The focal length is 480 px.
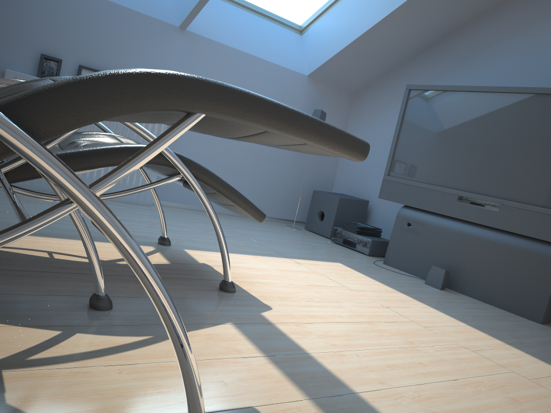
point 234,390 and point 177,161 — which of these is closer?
point 234,390

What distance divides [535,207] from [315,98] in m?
2.49

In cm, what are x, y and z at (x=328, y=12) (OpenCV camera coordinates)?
(51, -188, 461)

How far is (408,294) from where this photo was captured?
2.86 meters

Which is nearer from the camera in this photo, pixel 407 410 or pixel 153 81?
pixel 153 81

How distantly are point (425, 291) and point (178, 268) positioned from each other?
1.65 m

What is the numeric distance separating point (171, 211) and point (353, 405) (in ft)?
9.64

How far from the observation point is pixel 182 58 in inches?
158

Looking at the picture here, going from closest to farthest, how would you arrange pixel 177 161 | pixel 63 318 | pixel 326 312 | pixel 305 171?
pixel 63 318 < pixel 177 161 < pixel 326 312 < pixel 305 171

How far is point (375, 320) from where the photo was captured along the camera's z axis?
2.15 meters

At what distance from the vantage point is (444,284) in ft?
10.7

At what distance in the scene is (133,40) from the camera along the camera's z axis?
3.78 m

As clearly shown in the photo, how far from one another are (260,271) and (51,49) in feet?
7.64

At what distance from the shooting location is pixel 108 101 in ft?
2.48

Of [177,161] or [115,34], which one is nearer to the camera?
[177,161]

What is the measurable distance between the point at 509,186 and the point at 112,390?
114 inches

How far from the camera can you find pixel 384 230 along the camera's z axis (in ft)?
15.0

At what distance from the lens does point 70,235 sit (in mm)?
2408

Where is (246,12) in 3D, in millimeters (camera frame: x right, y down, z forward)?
(-273, -1846, 4529)

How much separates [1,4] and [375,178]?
3419 mm

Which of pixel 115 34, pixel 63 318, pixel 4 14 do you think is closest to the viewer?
pixel 63 318

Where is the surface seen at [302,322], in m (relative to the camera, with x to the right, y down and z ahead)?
(0.11, 0.46, 1.89)

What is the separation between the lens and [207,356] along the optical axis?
4.55ft
